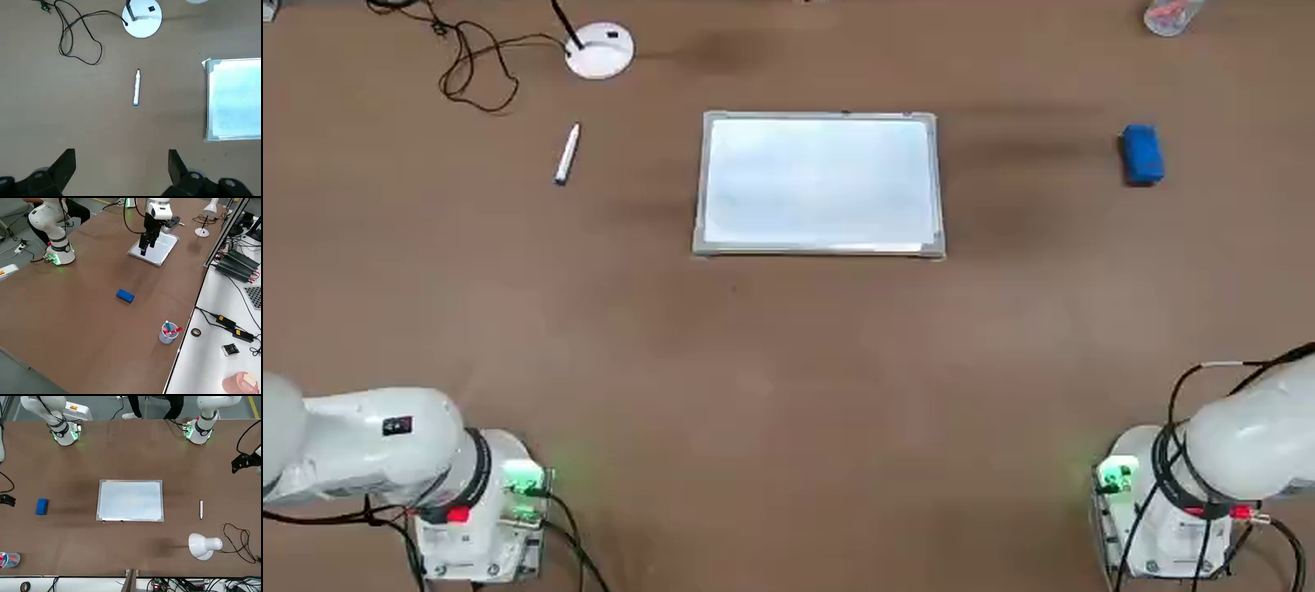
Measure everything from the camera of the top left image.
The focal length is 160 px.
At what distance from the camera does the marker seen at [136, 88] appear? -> 0.581 m
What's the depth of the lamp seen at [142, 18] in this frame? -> 0.547 m
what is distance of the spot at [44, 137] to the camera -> 0.634 m
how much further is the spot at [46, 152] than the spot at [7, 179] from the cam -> 0.547 m
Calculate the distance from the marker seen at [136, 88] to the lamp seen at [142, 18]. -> 0.245 m
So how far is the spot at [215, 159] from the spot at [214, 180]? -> 0.086 m
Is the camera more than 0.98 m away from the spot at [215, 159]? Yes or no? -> No
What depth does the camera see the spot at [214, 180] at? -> 0.613 m
